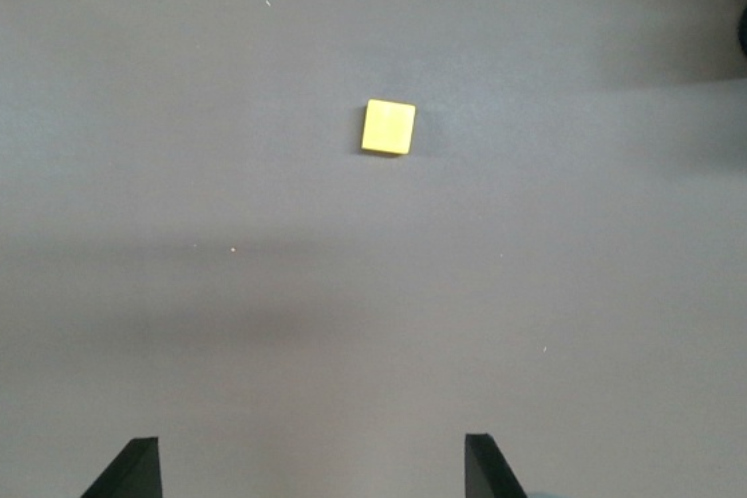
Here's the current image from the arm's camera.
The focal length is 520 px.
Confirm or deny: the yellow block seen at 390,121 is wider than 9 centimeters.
no
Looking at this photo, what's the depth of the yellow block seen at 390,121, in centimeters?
About 56 centimeters.
